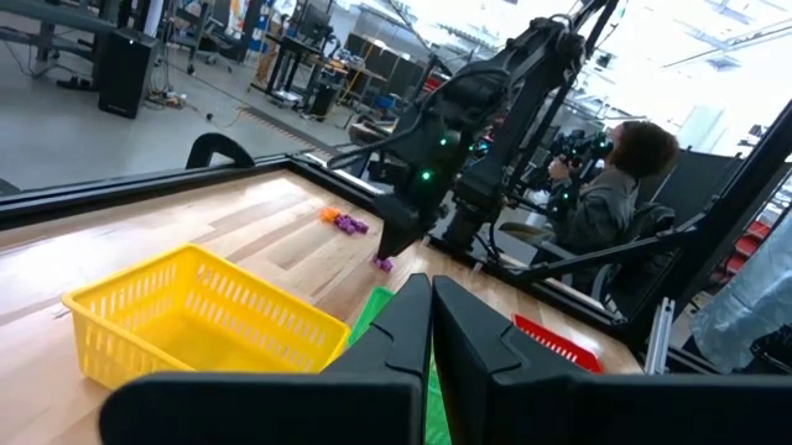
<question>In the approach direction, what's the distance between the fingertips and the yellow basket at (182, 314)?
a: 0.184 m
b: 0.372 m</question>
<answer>a</answer>
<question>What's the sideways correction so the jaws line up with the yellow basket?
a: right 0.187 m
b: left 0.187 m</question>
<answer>b</answer>
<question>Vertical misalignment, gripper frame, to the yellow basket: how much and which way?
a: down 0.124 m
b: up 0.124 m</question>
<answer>a</answer>
